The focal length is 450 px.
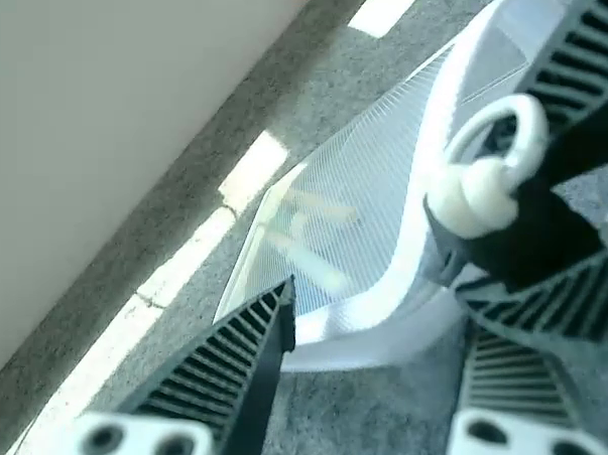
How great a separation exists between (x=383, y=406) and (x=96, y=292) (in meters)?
0.299

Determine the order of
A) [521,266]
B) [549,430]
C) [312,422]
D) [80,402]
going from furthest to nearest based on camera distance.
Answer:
[80,402] → [312,422] → [521,266] → [549,430]

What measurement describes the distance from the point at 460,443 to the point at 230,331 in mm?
59

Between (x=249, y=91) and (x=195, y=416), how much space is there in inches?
17.36

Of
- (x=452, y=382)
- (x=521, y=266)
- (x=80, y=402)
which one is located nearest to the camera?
(x=521, y=266)

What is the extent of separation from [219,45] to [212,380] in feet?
1.475

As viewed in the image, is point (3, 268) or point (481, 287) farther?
point (3, 268)

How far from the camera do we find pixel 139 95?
440mm

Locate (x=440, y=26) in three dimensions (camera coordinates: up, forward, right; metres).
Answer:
(0.163, 0.369, 0.111)

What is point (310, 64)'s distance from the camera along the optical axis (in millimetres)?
449

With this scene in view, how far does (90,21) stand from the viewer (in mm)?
397

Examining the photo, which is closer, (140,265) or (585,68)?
(585,68)

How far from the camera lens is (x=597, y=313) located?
2.79 inches

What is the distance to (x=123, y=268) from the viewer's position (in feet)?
1.349

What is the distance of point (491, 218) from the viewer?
0.085 metres

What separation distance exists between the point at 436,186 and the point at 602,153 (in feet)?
0.103

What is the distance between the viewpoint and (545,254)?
0.292 ft

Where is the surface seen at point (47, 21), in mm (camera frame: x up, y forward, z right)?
(170, 376, -212)

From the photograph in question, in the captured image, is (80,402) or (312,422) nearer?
(312,422)

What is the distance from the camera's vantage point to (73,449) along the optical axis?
7.2 cm

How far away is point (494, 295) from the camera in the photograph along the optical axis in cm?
9.4

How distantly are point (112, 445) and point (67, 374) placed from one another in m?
0.335

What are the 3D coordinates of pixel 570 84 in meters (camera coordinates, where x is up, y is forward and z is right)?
(0.026, 0.083, 0.049)
